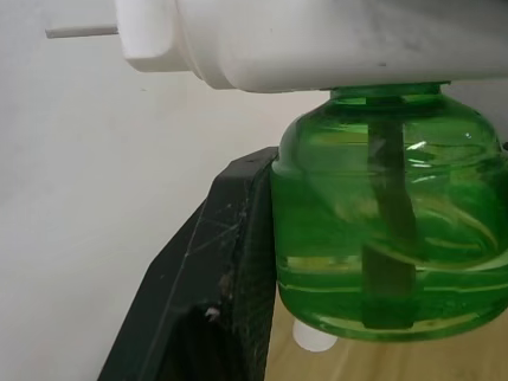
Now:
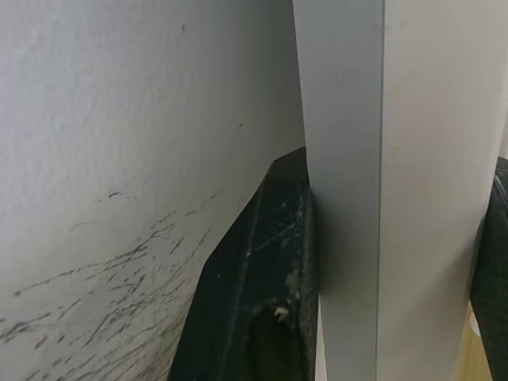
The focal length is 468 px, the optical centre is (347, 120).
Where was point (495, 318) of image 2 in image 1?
on the gripper
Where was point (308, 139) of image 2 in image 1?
moved
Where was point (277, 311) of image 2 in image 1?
on the gripper
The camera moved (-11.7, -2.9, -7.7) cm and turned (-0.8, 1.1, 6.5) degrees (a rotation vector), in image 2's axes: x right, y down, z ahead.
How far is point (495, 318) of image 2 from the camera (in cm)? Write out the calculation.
Match in image 1: it moves with the camera, so can't triangulate
Estimated depth ≈ 6.8 cm
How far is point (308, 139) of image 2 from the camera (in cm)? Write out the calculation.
Match in image 1: it moved, so can't triangulate
Estimated depth ≈ 6.7 cm
